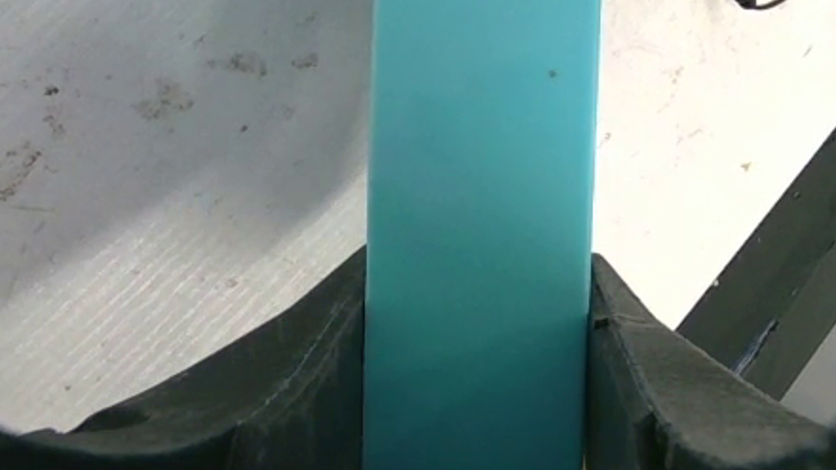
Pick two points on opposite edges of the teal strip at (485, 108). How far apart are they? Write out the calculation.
Real span ≈ 2.9 cm
Edges: (376, 105), (594, 112)
Span in pixels = sqrt((594 - 376)^2 + (112 - 105)^2) = 218 px
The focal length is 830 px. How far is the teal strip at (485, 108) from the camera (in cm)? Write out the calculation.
Depth = focal length * real span / span in pixels = 830 * 2.9 / 218 = 11.0 cm
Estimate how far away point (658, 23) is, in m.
0.247
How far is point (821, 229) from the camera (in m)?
0.385
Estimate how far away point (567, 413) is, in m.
0.112
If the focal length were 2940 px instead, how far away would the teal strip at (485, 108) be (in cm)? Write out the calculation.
Depth = focal length * real span / span in pixels = 2940 * 2.9 / 218 = 39.1 cm
